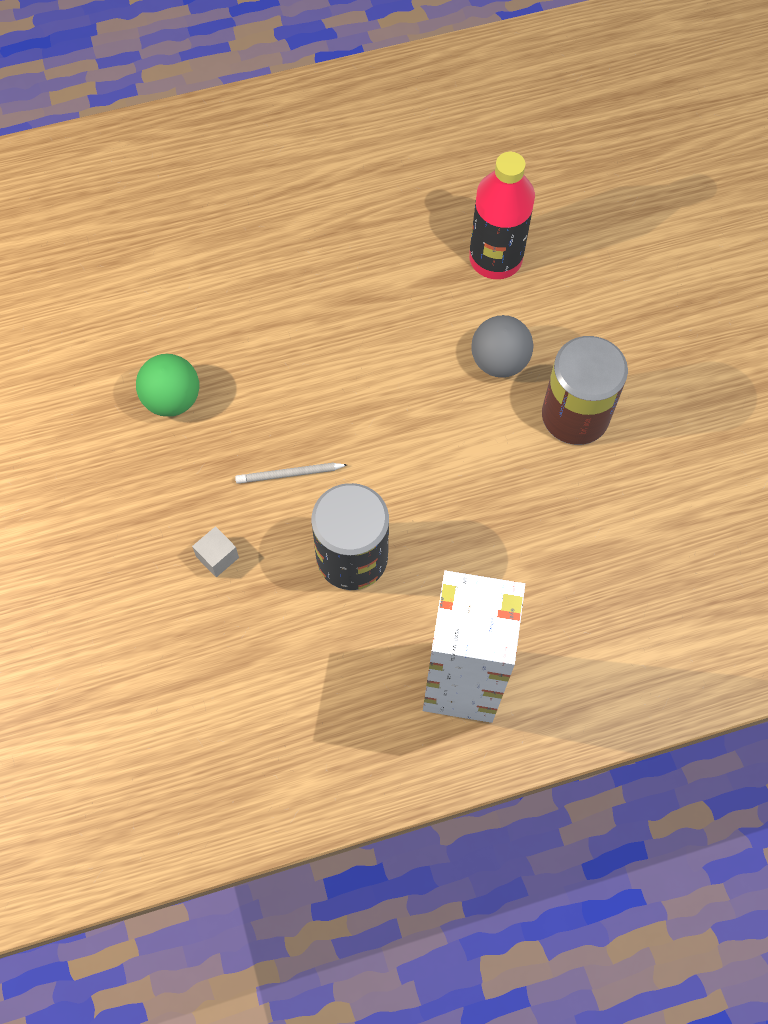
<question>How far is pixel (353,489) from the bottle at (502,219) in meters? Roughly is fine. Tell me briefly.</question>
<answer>My estimate is 0.3 meters.</answer>
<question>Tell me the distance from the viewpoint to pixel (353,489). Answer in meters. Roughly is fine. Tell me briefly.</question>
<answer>1.2 meters or so.</answer>
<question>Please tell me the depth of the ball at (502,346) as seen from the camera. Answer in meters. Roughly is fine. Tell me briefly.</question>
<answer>Around 1.3 meters.</answer>
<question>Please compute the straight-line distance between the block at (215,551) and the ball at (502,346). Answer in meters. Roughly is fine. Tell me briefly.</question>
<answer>About 0.4 meters, straight-line.</answer>
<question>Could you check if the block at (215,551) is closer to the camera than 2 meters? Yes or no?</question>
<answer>yes</answer>
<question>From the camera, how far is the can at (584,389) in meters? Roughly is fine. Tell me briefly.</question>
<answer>Approximately 1.2 meters.</answer>
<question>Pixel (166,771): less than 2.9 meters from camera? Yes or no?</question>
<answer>yes</answer>
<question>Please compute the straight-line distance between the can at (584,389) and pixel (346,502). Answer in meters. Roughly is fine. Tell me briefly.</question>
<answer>About 0.3 meters, straight-line.</answer>
